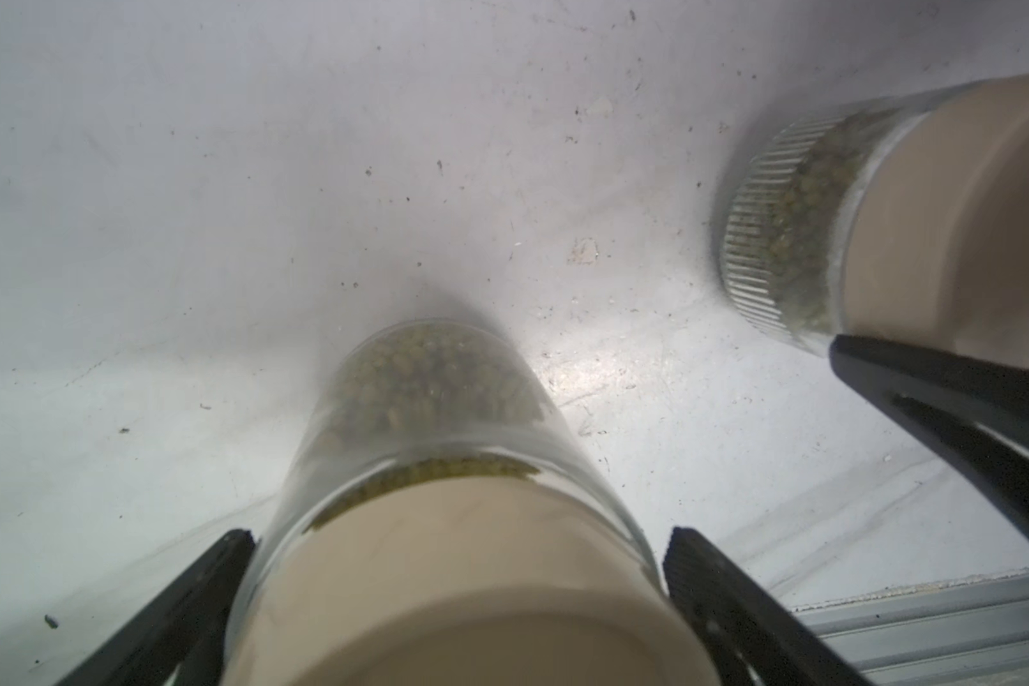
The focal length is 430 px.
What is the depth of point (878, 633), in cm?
23.3
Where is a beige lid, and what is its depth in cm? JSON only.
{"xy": [943, 264], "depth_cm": 9.8}
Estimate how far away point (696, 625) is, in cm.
8.0
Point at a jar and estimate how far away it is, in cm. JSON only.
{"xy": [862, 214], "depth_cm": 11.3}
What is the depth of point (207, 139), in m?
0.133
